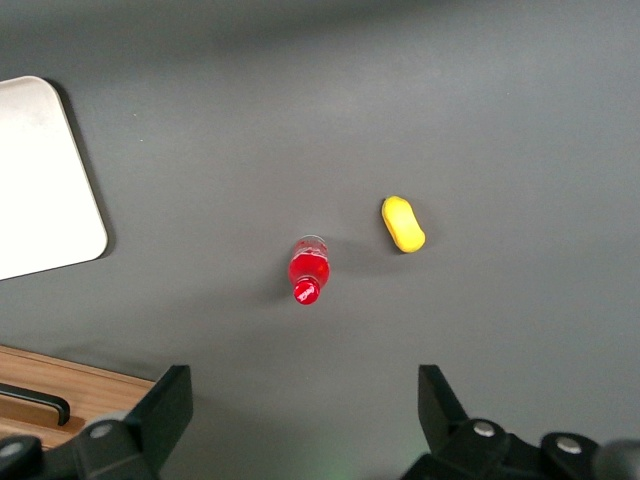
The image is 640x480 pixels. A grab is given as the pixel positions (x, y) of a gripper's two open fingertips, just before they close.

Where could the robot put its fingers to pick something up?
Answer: [[275, 288], [339, 278]]

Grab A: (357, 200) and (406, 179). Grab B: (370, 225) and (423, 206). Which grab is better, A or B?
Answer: B

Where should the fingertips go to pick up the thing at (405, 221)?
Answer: [[381, 232], [418, 214]]

